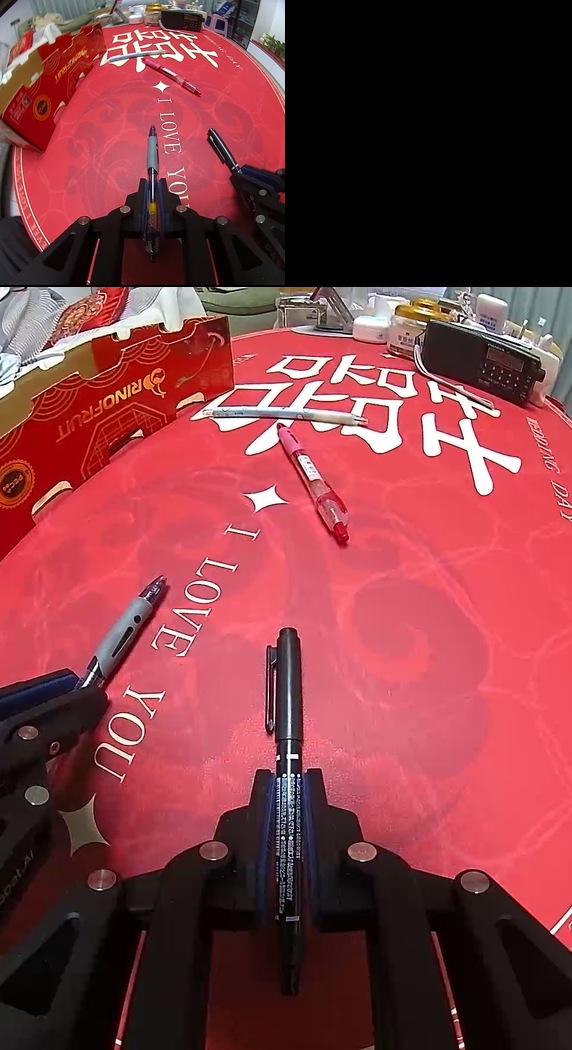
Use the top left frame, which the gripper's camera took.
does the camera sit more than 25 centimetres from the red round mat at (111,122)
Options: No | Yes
No
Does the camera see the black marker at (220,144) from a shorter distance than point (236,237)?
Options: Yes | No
No
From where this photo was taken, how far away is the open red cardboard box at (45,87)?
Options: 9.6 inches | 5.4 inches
5.4 inches
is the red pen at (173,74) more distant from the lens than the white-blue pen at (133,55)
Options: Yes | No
No
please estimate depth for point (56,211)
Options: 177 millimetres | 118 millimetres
118 millimetres
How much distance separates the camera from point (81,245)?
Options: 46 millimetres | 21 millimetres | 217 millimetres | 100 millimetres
46 millimetres
